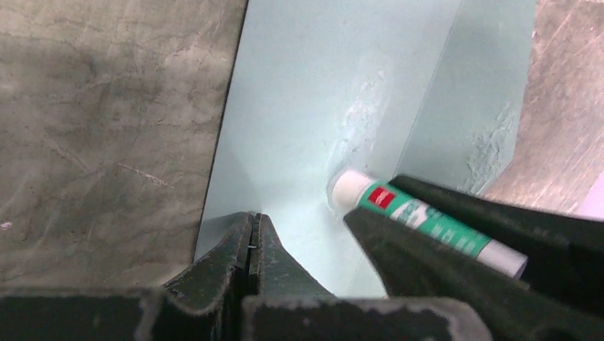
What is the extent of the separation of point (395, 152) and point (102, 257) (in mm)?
141

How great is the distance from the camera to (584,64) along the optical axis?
0.333m

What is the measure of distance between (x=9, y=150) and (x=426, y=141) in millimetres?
185

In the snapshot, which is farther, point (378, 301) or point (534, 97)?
point (534, 97)

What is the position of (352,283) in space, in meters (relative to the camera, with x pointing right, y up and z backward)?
(0.030, -0.067, -0.237)

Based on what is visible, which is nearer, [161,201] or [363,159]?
[161,201]

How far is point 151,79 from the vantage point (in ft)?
0.338

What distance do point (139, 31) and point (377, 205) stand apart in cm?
10.8

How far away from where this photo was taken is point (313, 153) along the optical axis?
0.525 feet

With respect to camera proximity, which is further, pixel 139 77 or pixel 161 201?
pixel 161 201

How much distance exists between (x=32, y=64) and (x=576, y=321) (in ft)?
0.484

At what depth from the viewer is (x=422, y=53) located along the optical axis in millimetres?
177

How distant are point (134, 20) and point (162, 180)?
0.157 ft

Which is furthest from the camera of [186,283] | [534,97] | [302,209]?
[534,97]

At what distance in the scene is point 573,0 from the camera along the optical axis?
0.856 ft

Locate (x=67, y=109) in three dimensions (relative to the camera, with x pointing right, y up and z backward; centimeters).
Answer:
(-5.8, 1.5, -9.2)

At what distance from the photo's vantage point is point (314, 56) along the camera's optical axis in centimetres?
13.8

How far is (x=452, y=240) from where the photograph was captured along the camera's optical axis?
142mm

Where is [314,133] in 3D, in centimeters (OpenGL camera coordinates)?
(0.5, 1.4, -15.5)

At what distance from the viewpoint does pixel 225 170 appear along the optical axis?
0.134 metres

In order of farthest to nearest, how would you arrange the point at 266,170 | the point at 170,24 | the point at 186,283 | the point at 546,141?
the point at 546,141, the point at 266,170, the point at 170,24, the point at 186,283

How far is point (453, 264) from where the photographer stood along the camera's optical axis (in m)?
0.129
